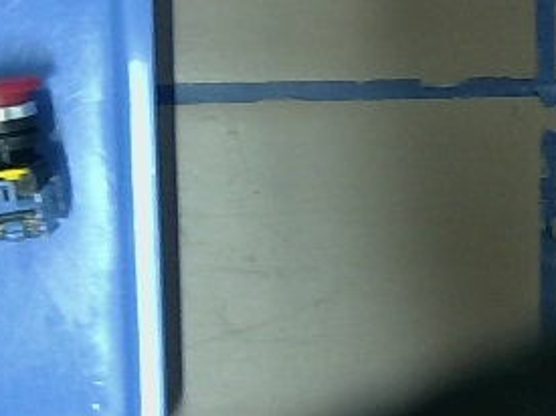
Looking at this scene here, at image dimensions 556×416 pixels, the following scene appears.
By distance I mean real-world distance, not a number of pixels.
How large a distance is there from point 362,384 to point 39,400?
16.7 cm

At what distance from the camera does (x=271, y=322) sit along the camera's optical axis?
49.1 centimetres

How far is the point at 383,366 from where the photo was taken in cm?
49.5

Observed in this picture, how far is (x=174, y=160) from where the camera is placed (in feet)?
1.543

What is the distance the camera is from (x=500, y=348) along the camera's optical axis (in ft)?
1.611

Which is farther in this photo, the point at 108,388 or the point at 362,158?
the point at 108,388

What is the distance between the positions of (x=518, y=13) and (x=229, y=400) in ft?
0.811

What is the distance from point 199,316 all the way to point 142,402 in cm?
5.0

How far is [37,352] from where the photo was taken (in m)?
0.495

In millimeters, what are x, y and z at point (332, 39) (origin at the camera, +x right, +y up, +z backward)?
(27, 83, -453)

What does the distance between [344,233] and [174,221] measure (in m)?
0.086

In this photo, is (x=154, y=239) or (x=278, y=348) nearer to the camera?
(x=154, y=239)

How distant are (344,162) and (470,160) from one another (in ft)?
0.206

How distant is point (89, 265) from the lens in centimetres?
48.3

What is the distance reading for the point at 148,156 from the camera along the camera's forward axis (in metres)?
0.440

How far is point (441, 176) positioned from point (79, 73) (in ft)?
0.611

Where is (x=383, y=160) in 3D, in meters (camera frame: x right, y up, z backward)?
(0.053, 0.024, -0.468)

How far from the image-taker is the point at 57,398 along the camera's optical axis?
0.500 metres

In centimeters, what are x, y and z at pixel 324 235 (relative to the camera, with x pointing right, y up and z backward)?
(2.4, -1.4, -47.8)

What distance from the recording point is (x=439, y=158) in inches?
18.37
